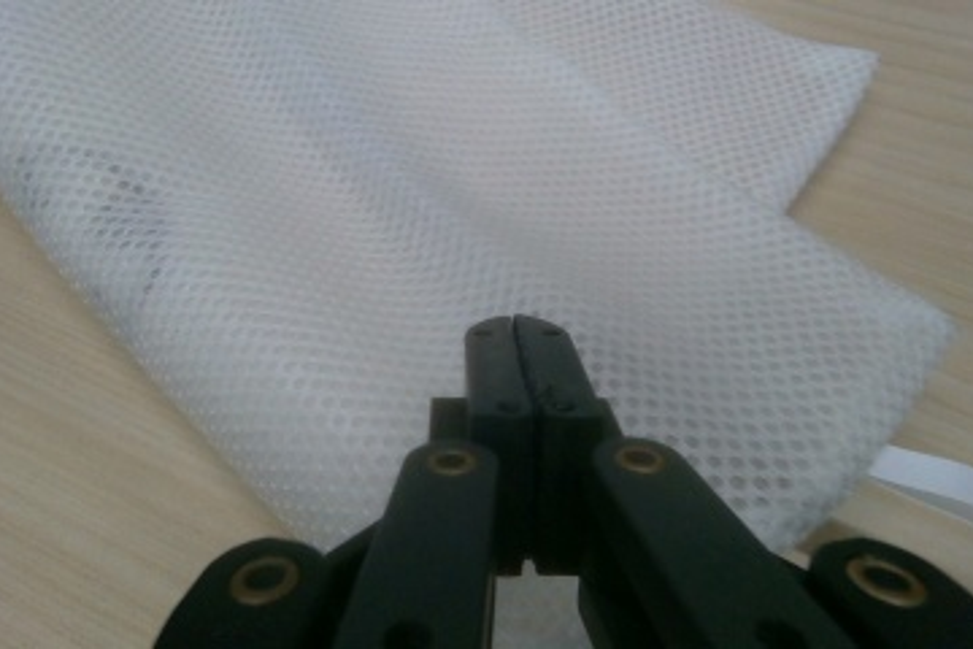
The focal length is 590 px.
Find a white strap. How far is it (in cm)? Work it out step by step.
Location: (955, 479)
Edge pixels: (949, 509), (966, 466)
Size in pixels = √((966 − 949)² + (509 − 466)²) = 46 px
Real size ≈ 1.2 cm
Distance = focal length × real size / size in pixels = 590 × 1.2 / 46 = 15.4 cm
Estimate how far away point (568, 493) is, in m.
0.08
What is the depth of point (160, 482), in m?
0.15
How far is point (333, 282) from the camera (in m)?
0.16
